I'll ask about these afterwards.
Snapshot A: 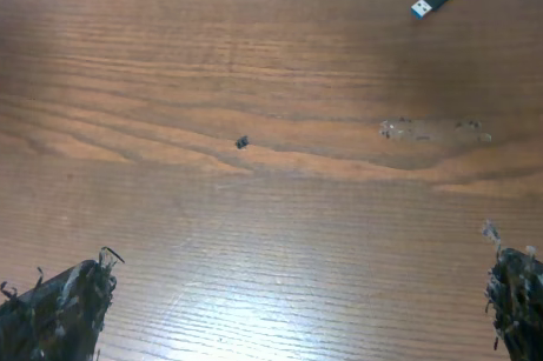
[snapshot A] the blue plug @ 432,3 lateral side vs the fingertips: right
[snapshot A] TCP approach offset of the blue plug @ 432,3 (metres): 0.249
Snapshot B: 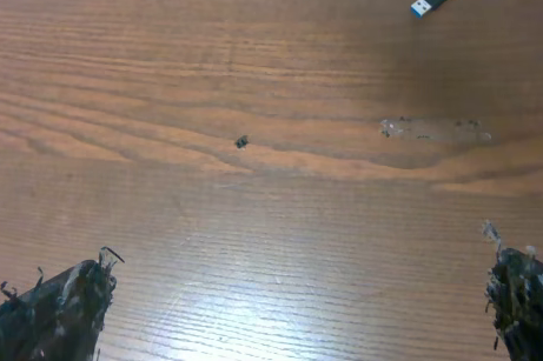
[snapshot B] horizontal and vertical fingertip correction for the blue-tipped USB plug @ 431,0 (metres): right 0.109; up 0.057
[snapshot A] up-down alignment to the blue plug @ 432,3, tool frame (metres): up 0.056
